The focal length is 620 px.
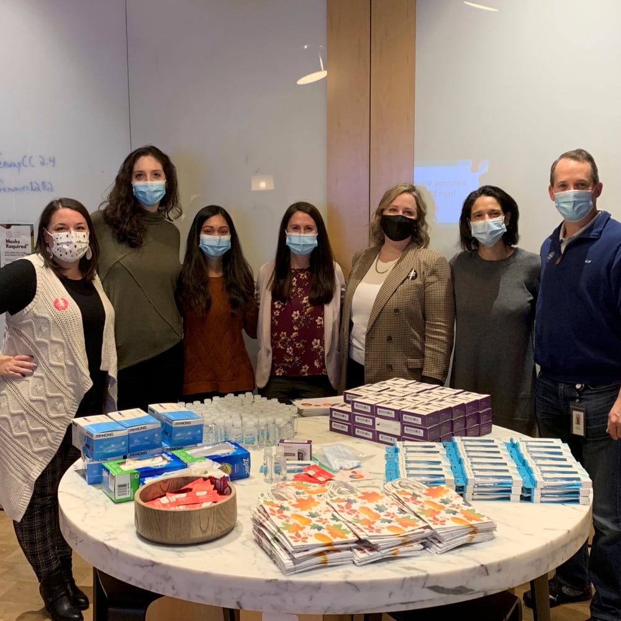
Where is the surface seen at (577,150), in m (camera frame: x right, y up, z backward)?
(1.06, 0.63, -2.45)

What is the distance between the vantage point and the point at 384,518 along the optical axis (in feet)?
4.26

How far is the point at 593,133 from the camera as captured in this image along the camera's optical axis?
9.62 ft

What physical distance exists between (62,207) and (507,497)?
202 cm

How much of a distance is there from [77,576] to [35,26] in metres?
3.04

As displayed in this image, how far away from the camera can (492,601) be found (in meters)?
1.56

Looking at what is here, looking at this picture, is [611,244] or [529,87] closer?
[611,244]

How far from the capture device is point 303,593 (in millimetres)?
1141

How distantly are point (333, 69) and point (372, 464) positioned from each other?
7.67 ft

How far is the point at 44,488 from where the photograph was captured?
2.47 metres

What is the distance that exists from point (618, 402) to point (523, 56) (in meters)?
1.82

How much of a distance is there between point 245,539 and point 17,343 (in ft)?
5.06

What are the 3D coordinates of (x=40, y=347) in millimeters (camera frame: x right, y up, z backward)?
(-1038, -142, -2377)

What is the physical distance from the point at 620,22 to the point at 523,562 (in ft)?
8.63

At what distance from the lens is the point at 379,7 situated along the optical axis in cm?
321

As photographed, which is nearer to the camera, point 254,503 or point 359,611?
point 359,611

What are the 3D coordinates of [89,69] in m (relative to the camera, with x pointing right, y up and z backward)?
(-1.29, 1.41, -3.61)

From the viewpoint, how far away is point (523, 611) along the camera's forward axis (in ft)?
8.41

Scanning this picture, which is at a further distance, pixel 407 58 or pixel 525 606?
pixel 407 58

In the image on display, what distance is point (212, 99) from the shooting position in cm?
352

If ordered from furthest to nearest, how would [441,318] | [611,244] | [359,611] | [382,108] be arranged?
1. [382,108]
2. [441,318]
3. [611,244]
4. [359,611]

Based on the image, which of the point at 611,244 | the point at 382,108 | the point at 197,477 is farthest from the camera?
the point at 382,108

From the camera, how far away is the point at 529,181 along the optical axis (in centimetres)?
309
